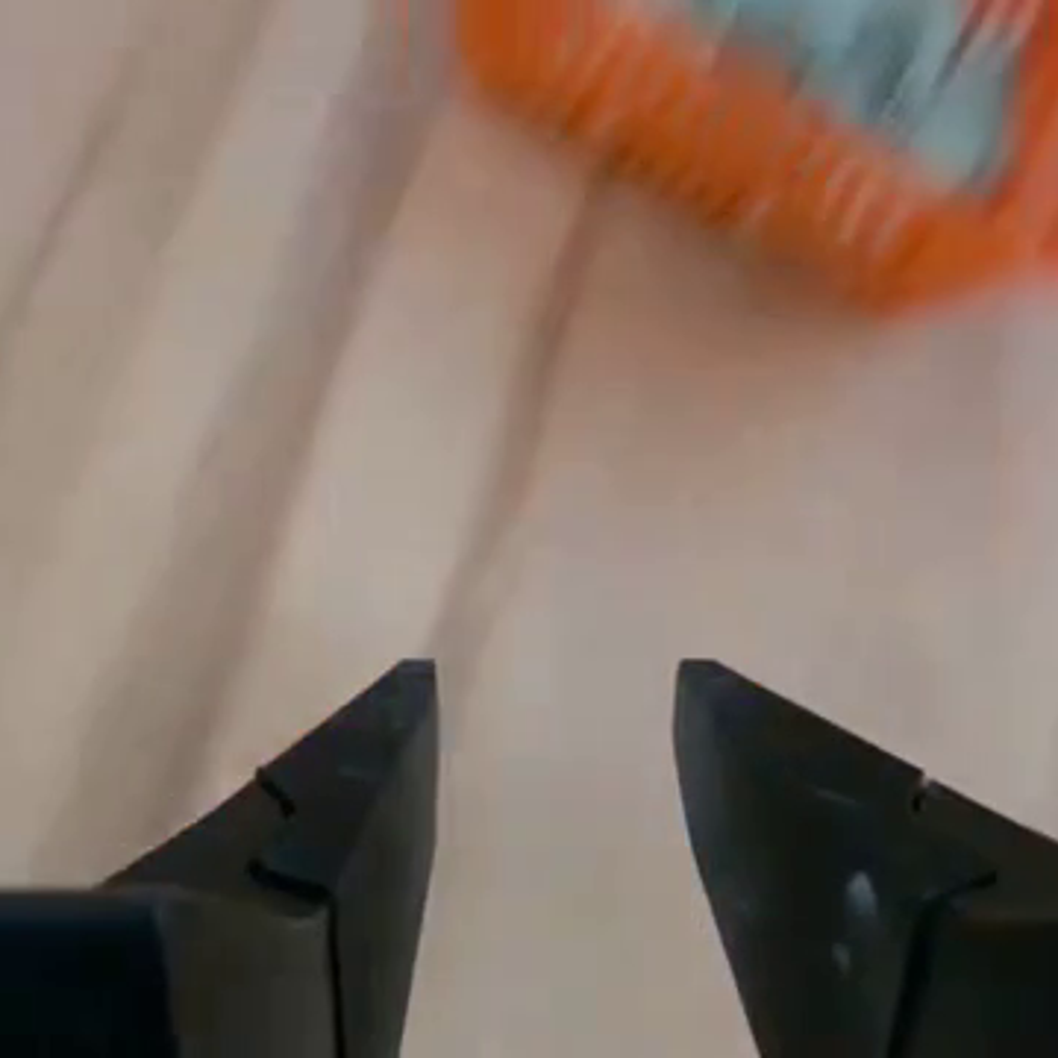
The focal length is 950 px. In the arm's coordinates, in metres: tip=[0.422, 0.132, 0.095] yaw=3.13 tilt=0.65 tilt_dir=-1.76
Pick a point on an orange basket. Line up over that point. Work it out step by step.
Orange basket: pixel (595, 63)
Spot straight below the gripper: (450, 748)
Gap right in the image: about 0.025 m
Gap up in the image: about 0.142 m
Image right, in the arm's axes = (cos(yaw), sin(yaw)) = (cos(3.13), sin(3.13)) = (-1.000, 0.012)
Image up, in the arm's axes = (-sin(yaw), cos(yaw)) = (-0.012, -1.000)
Move = gap right * image right + gap up * image up = 0.025 * (-1.000, 0.012) + 0.142 * (-0.012, -1.000) = (-0.027, -0.142) m
Target = tip + move = (0.422, 0.132) + (-0.027, -0.142) = (0.395, -0.010) m
Distance to move = sqrt((-0.027)^2 + (-0.142)^2) = 0.145 m
Already lined up (within 0.02 m)? 0.145 >= 0.02, so no
